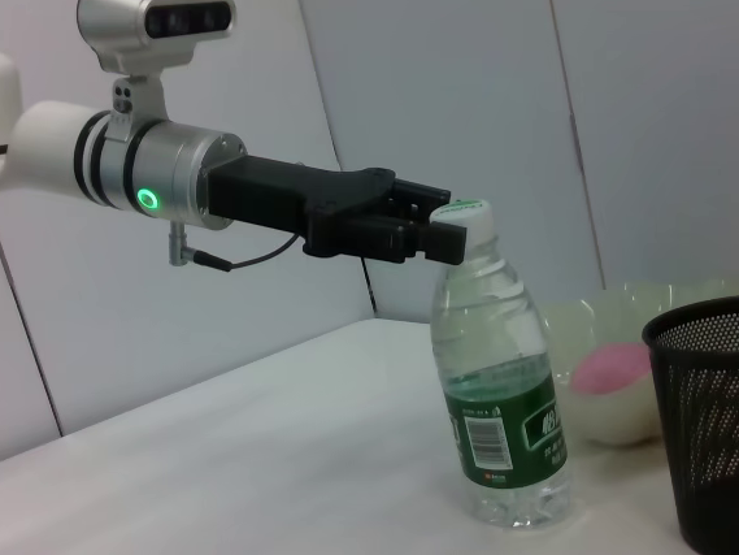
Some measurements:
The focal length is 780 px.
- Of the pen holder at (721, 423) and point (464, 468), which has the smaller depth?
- Pretty sure it's the pen holder at (721, 423).
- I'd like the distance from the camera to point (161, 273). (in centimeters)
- That's 86.7 centimeters.
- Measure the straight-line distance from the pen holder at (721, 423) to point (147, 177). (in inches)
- Approximately 12.3 inches.
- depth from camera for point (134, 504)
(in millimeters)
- Its depth is about 590 millimeters.
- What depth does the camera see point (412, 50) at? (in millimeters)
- Somewhere near 797 millimeters.
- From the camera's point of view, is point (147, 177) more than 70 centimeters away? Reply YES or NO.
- NO
